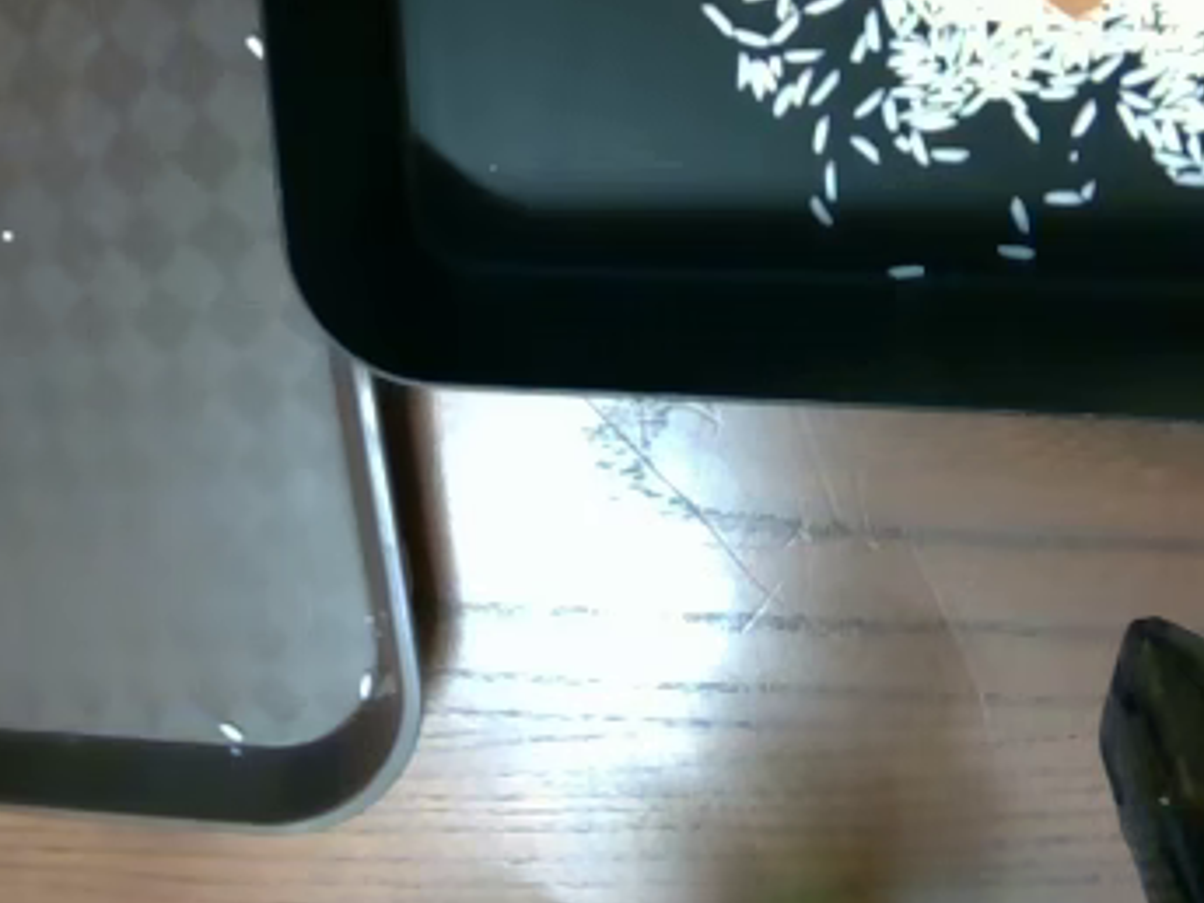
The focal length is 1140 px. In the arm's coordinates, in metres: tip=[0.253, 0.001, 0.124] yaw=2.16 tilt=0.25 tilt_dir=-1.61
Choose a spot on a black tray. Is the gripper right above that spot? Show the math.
Black tray: at (558, 239)
Where the gripper would land: (661, 310)
Error right in the image ≈ -0.022 m
Error up in the image ≈ 0.011 m
Image right, in the arm's axes = (cos(yaw), sin(yaw)) = (cos(2.16), sin(2.16)) = (-0.556, 0.831)
Image up, in the arm's axes = (-sin(yaw), cos(yaw)) = (-0.831, -0.556)
Move = error right × image right + error up × image up = -0.022 × (-0.556, 0.831) + 0.011 × (-0.831, -0.556) = (0.003, -0.024) m
New position = tip + move = (0.253, 0.001) + (0.003, -0.024) = (0.256, -0.023) m
Distance to move = √(0.003² + (-0.024)²) = 0.024 m
Lined up (within 0.02 m)? 0.024 ≥ 0.02, so no
